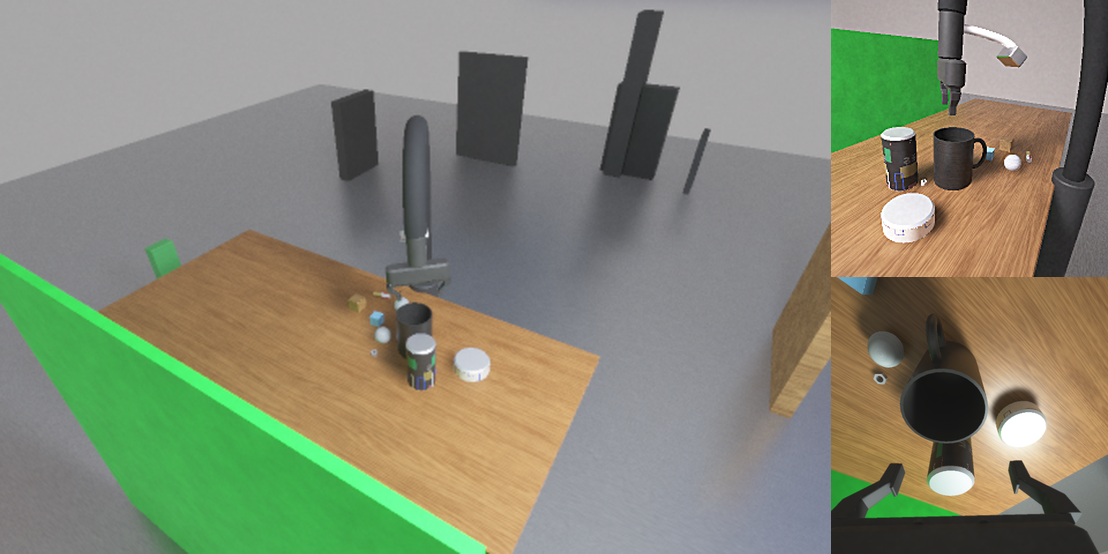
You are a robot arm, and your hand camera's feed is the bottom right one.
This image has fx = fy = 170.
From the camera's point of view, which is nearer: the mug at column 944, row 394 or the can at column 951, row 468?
The can.
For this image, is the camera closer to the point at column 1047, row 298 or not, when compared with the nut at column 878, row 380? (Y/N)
Y.
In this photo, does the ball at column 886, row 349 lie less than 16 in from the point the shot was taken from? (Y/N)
Y.
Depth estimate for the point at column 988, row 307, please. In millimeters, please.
223 mm.
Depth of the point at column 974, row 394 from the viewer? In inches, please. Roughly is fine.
10 in.
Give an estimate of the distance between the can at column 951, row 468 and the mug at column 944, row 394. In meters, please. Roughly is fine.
0.13 m.
